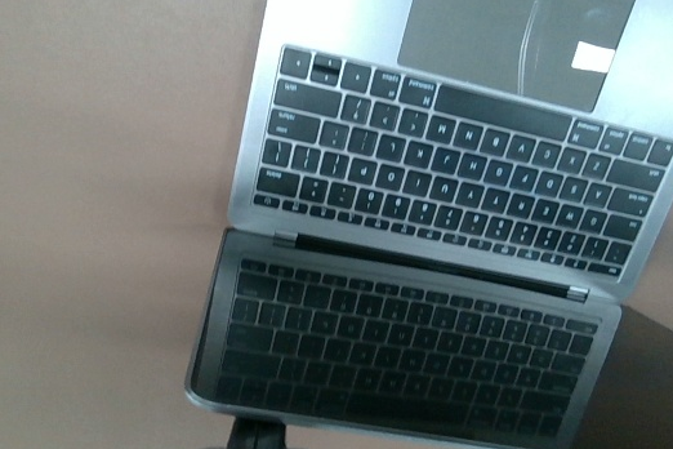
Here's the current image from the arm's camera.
Is the black keyboard at column 370, row 147's width under 14 cm? Reply YES or NO.
Answer: YES
What is the distance between the camera and the black keyboard at column 370, row 147? Reply in plain English.
Answer: Along the camera's viewing axis, the black keyboard at column 370, row 147 is 31.9 cm out.
how far away is the black keyboard at column 370, row 147 from the laptop at column 473, row 124
Reply in plain English.
Answer: The black keyboard at column 370, row 147 lies at a distance from the laptop at column 473, row 124 of about 6.8 cm.
